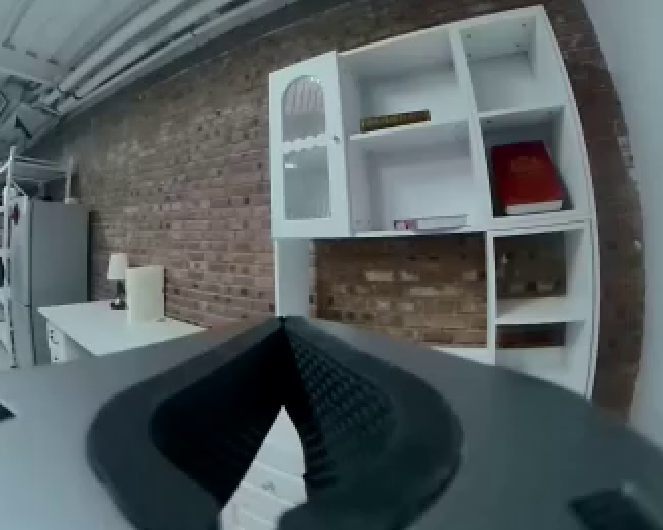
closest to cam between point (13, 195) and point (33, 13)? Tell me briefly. The nearer one is point (33, 13).
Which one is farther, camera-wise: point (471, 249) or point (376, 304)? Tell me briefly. That's point (376, 304).
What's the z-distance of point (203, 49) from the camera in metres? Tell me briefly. Roughly 1.54 meters.
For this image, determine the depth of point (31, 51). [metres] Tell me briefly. About 1.54 meters from the camera.
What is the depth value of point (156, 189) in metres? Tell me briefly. Somewhere near 1.81 meters.
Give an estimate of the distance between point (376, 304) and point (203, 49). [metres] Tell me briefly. About 1.86 meters.
